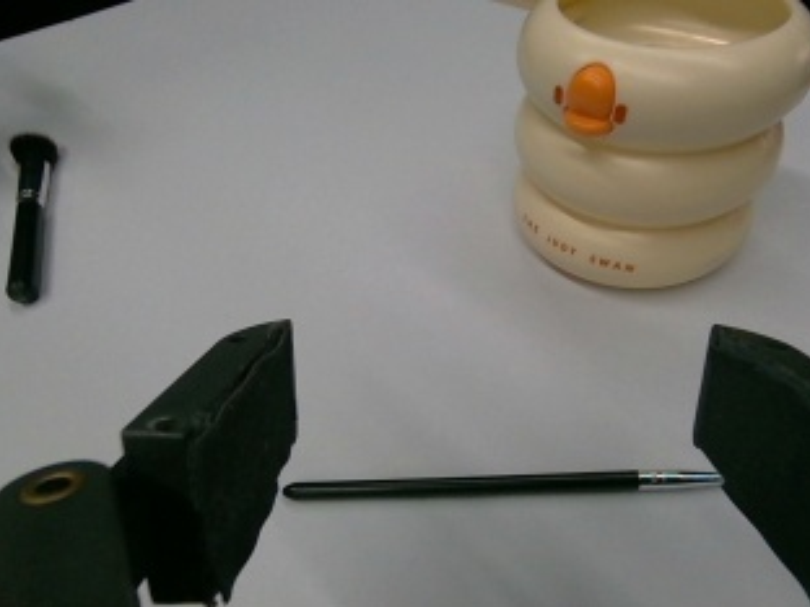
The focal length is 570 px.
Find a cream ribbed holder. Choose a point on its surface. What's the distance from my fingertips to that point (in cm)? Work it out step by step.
Where the fingertips would meet: pixel (485, 344), depth ≈ 11.2 cm
Cream ribbed holder: pixel (665, 81), depth ≈ 17.1 cm
Forward = object depth - fingertip depth = 17.1 - 11.2 = 5.9 cm
Right of the fingertips ≈ 6.0 cm
Down from the fingertips ≈ -7.6 cm
Distance = √(forward² + right² + down²) = √(5.9² + 6.0² + (-7.6)²) = 11.3 cm
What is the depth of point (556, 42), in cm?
18.6
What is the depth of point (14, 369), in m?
0.235
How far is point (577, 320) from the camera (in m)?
0.227
